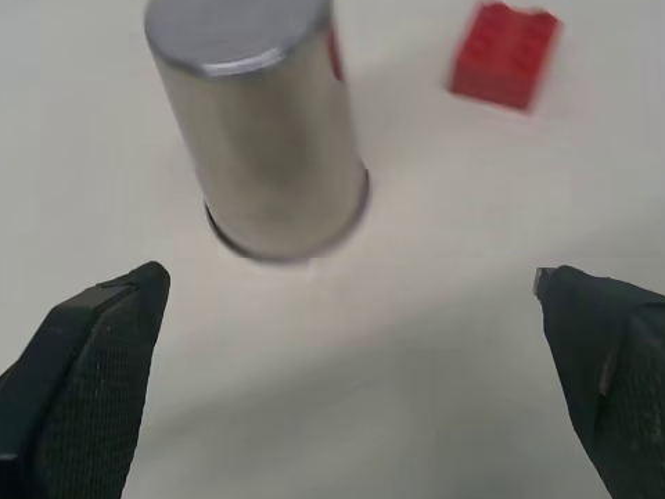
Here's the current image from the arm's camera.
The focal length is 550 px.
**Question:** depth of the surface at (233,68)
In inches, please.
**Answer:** I'd say 4.7 inches.

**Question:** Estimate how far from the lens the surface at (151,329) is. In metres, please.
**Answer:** The surface at (151,329) sits about 0.092 metres away.

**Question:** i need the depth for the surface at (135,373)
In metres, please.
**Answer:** I'd say 0.083 metres.

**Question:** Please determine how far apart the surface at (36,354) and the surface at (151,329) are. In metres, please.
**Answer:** Roughly 0.028 metres.

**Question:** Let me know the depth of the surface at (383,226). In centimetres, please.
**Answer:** That's 18.0 centimetres.

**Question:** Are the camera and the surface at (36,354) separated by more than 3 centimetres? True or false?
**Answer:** true

